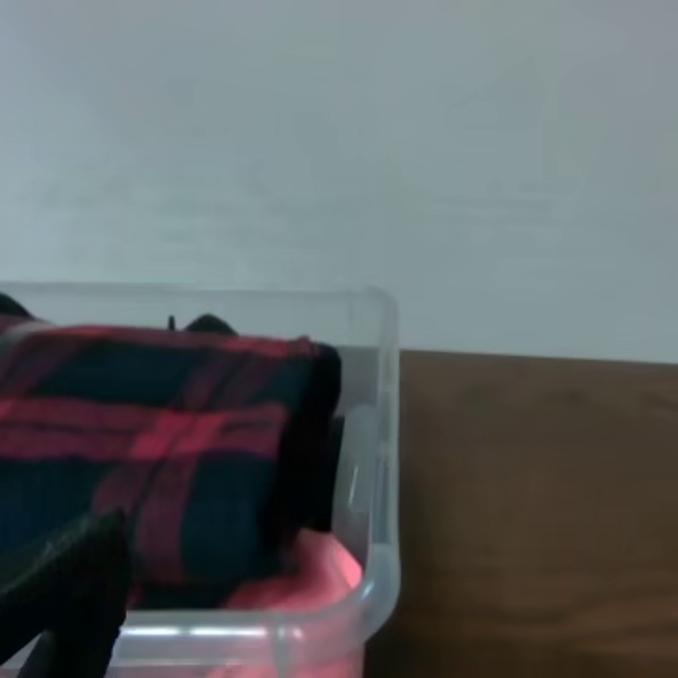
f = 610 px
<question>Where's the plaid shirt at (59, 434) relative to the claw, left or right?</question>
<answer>left</answer>
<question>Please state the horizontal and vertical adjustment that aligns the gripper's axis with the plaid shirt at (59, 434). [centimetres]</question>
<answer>left: 12.5 and down: 4.3</answer>
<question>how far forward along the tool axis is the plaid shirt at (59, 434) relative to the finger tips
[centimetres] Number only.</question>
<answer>9.8</answer>
